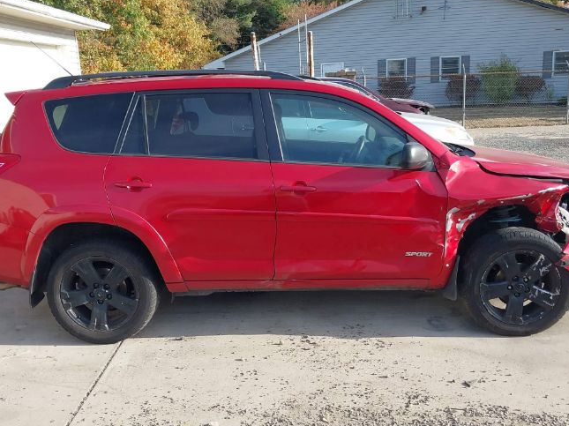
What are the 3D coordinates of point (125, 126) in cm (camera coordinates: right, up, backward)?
(-111, 60, -431)

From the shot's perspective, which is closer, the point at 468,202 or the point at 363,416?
the point at 363,416

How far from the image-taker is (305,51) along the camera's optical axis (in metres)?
28.0

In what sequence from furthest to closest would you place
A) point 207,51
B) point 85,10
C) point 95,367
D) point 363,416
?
point 207,51, point 85,10, point 95,367, point 363,416

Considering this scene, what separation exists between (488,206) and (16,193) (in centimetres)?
325

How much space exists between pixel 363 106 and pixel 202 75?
1.23 metres

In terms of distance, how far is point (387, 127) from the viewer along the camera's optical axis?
13.9 feet

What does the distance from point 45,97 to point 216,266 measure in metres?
1.72

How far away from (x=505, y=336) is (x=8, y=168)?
3661mm

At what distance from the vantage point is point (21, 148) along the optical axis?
4308mm

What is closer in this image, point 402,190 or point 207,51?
point 402,190

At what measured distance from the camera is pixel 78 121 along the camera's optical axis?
4.36 m

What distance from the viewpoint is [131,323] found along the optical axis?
4.34 meters

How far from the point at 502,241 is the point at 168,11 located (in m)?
27.2

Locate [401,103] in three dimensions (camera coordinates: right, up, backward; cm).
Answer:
(252, 235, -1321)

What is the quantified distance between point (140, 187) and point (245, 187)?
2.34 feet

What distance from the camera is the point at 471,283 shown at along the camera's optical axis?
4223mm

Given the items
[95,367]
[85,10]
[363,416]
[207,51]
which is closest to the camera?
[363,416]

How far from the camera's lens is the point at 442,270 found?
4268 mm

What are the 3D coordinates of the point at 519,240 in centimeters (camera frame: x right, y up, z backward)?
(160, -19, -417)

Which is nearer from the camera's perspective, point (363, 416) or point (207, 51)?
point (363, 416)

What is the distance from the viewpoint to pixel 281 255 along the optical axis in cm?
427

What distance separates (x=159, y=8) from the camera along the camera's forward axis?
94.1 ft
